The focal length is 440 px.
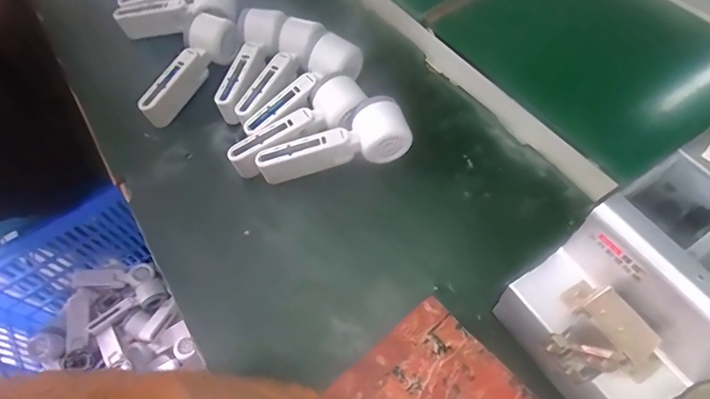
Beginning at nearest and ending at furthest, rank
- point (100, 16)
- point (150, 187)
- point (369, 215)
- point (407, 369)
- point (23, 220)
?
1. point (407, 369)
2. point (369, 215)
3. point (150, 187)
4. point (100, 16)
5. point (23, 220)

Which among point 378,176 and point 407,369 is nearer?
point 407,369

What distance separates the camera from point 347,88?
20.14 inches

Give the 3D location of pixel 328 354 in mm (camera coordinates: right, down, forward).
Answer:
(-24, 143, 404)

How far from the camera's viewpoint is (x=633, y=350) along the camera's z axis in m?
0.29

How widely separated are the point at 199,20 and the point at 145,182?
203 millimetres

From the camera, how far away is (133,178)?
0.50 metres

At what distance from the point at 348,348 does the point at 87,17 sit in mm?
526

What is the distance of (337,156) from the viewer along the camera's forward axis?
467mm

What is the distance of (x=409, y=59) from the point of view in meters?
0.55

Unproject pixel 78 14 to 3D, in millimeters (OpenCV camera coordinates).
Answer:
(-341, -228, 544)

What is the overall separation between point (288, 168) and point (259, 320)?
15.7 cm

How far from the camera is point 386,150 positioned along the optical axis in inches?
18.27

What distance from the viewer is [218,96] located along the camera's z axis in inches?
19.15

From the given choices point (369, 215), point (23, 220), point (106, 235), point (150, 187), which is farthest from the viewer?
point (106, 235)

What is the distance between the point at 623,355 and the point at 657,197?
138 mm

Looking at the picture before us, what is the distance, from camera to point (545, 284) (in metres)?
0.34

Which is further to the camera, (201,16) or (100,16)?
(100,16)

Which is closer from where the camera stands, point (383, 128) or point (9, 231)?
point (383, 128)

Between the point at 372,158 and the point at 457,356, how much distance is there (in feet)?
0.70

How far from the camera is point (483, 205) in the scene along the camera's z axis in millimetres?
457

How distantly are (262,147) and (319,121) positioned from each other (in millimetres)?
68

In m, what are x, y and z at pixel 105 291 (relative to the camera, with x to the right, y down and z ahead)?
(-0.524, 0.193, 0.924)
